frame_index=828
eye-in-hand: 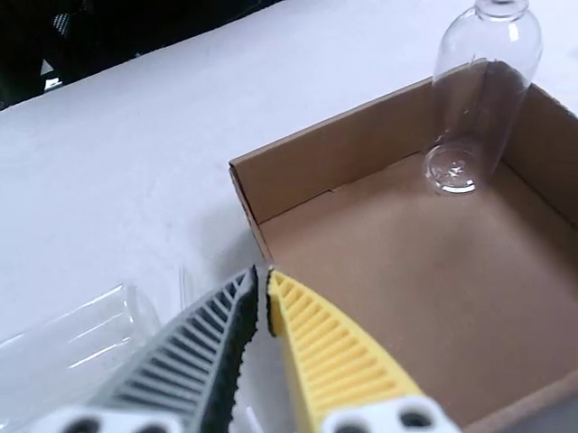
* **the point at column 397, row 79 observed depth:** 33.7 cm.
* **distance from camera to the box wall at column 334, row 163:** 26.3 cm.
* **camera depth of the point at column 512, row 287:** 22.9 cm.
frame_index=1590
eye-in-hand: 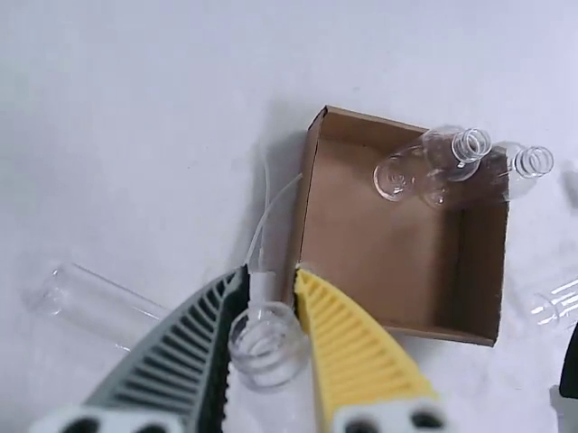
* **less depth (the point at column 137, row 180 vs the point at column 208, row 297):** The point at column 208, row 297.
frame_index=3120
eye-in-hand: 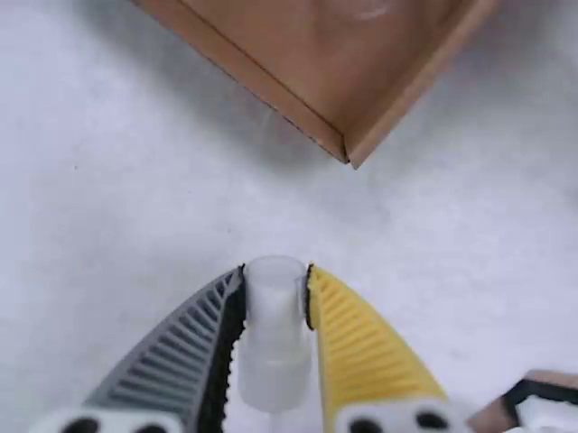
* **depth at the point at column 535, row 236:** 17.0 cm.
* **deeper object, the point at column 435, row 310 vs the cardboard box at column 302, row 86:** The point at column 435, row 310.
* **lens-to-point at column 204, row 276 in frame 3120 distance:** 19.2 cm.
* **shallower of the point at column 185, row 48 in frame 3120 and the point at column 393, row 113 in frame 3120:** The point at column 393, row 113 in frame 3120.
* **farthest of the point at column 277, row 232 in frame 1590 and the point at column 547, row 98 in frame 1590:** The point at column 547, row 98 in frame 1590.
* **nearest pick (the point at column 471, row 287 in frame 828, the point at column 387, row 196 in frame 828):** The point at column 471, row 287 in frame 828.
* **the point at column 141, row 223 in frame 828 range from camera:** 29.3 cm.
